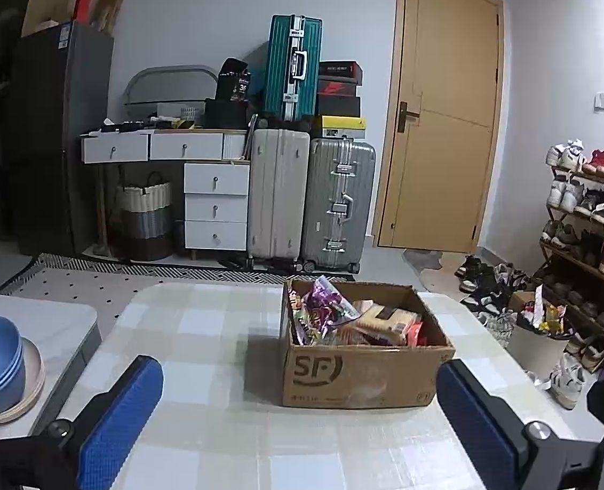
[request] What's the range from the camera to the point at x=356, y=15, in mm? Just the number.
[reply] 2067
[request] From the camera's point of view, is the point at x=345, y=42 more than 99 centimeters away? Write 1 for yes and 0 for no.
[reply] 1
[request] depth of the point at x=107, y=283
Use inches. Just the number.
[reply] 70.9
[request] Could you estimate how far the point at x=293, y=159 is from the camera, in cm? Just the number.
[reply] 187.1
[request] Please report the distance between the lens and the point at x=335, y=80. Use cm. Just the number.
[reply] 195.1
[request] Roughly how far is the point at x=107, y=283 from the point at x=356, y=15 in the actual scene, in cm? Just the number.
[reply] 262.9
